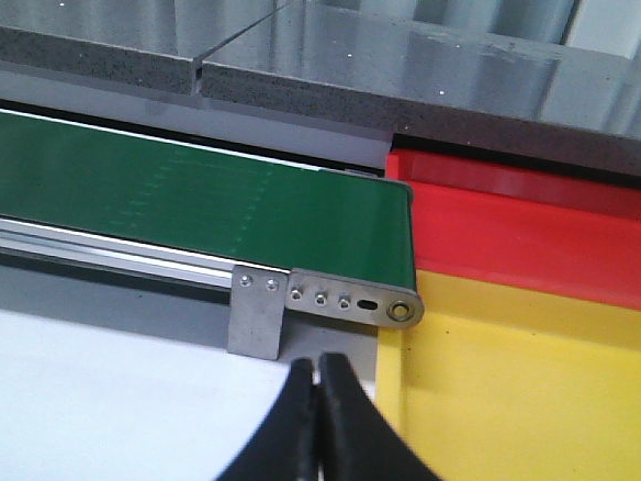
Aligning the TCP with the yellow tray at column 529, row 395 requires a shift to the right.
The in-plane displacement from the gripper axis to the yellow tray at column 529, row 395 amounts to 13.5 cm right and 14.1 cm down.
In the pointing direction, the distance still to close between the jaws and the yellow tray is 20.1 cm.
